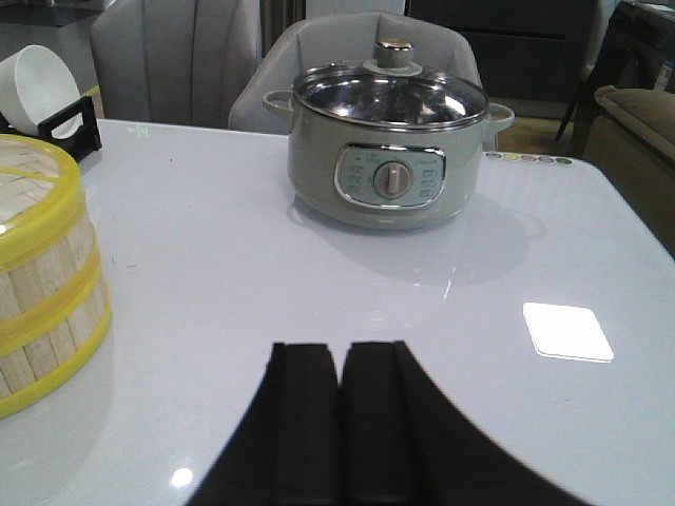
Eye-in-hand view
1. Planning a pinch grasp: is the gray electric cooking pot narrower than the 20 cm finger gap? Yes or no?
No.
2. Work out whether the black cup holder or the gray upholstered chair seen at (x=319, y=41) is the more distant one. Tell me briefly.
Looks like the gray upholstered chair.
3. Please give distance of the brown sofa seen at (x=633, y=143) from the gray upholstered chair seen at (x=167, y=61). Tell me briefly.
Looks like 128.6 cm.
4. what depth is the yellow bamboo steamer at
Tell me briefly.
38.6 cm from the camera.
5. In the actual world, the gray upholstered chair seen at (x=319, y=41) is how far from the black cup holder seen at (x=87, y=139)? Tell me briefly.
About 44.7 cm apart.
